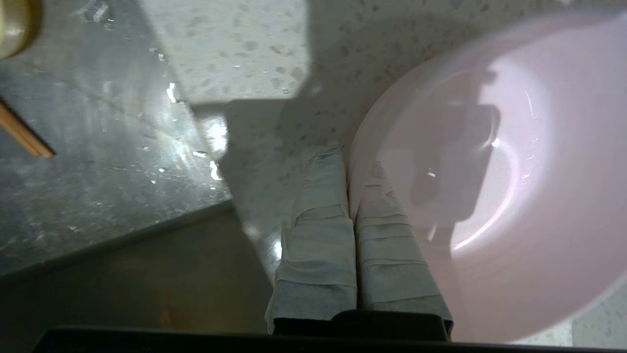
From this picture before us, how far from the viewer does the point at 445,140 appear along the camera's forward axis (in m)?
0.155

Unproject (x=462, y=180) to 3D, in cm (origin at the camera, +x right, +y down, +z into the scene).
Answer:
(7.7, 0.2, 16.5)

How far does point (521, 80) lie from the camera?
13.7cm

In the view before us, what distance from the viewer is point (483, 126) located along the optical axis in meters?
0.155

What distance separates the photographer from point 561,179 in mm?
156

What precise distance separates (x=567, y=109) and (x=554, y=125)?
0.039 ft

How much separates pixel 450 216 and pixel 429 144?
4.5cm

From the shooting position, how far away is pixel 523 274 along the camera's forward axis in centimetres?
15.6

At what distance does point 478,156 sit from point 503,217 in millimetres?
38

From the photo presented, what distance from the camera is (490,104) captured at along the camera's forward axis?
14.8 centimetres

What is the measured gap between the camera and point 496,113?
152 mm

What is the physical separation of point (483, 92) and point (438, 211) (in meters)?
0.063

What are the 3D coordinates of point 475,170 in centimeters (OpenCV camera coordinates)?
(8.4, -0.3, 16.5)

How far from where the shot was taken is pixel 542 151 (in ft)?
0.524

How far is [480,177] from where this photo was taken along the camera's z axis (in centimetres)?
16.6

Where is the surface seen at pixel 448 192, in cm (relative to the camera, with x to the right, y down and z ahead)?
(7.1, 0.8, 16.7)

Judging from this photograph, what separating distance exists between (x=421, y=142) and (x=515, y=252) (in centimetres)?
7.8

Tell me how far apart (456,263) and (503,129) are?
7.4 centimetres
